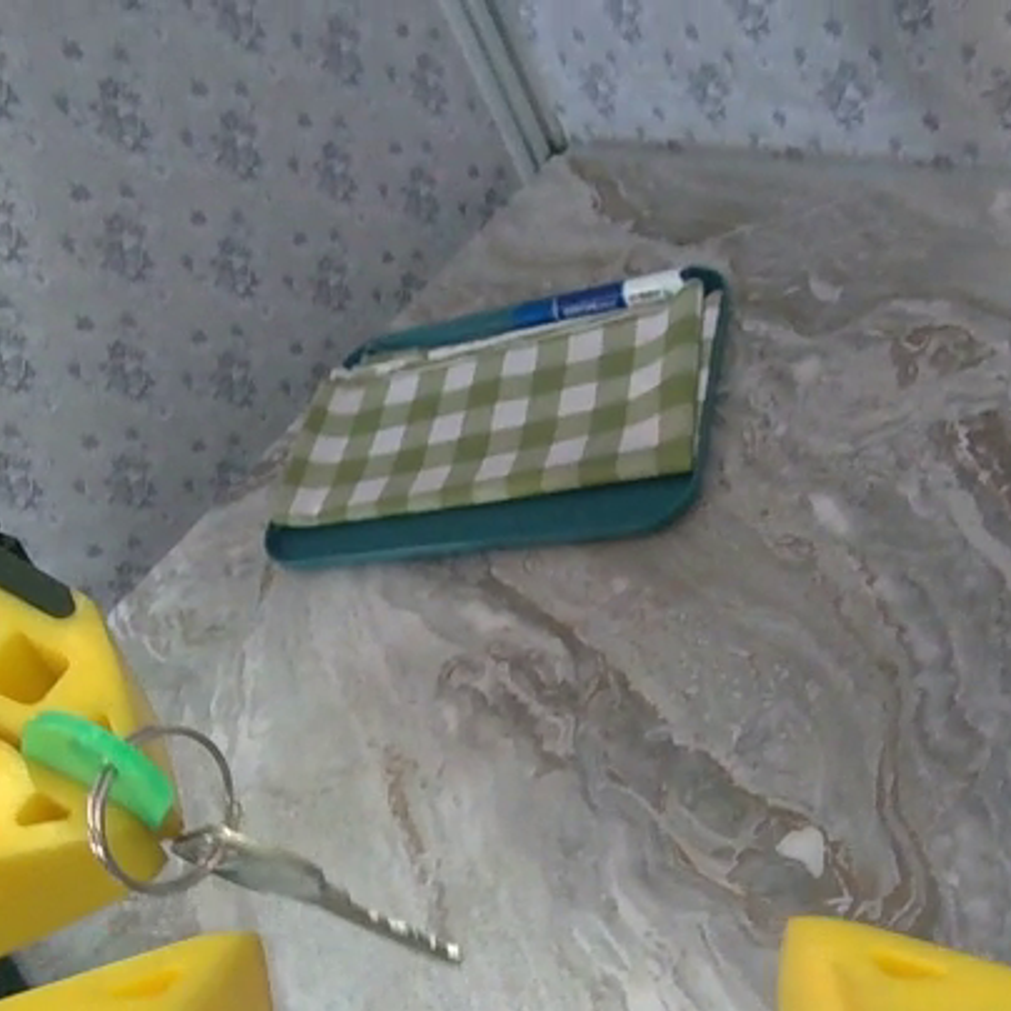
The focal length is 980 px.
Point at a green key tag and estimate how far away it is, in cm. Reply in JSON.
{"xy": [66, 744], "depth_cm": 13.2}
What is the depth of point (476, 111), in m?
0.853
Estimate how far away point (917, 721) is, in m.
0.415
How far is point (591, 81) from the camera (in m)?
0.804
